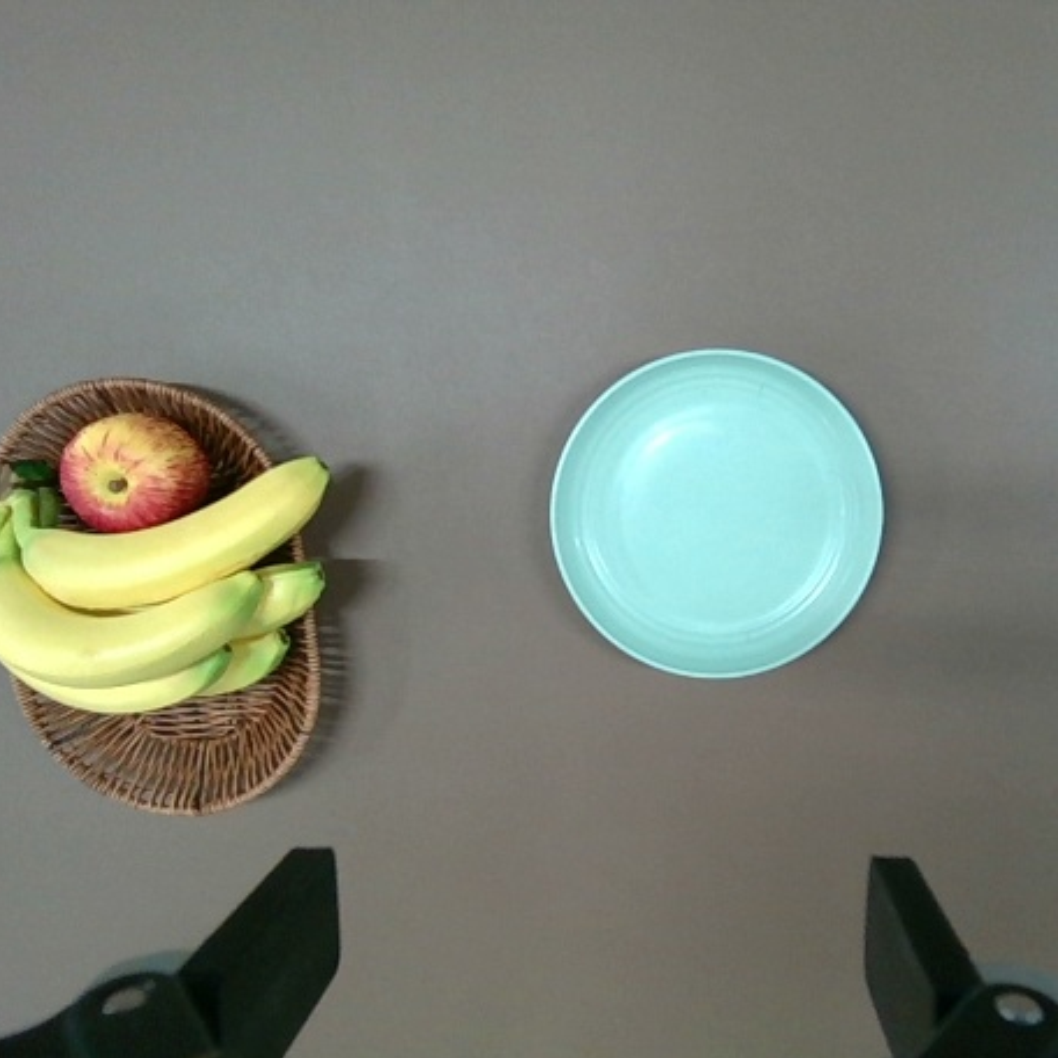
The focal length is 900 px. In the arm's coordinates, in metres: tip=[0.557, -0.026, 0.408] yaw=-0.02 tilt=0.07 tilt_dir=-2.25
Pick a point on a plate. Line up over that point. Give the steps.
Plate: at (718, 513)
Where the gripper would land: (674, 572)
Gap right in the picture ≈ 0.028 m
Gap up in the picture ≈ 0.037 m
Picture right, in the arm's axes = (cos(yaw), sin(yaw)) = (cos(-0.02), sin(-0.02)) = (1.000, -0.020)
Picture up, in the arm's axes = (-sin(yaw), cos(yaw)) = (0.020, 1.000)
Move = gap right × picture right + gap up × picture up = 0.028 × (1.000, -0.020) + 0.037 × (0.020, 1.000) = (0.029, 0.036) m
Goal = tip + move = (0.557, -0.026) + (0.029, 0.036) = (0.586, 0.010) m
Distance to move = √(0.029² + 0.036²) = 0.046 m
Lined up before moving (within 0.02 m)? 0.046 ≥ 0.02, so no
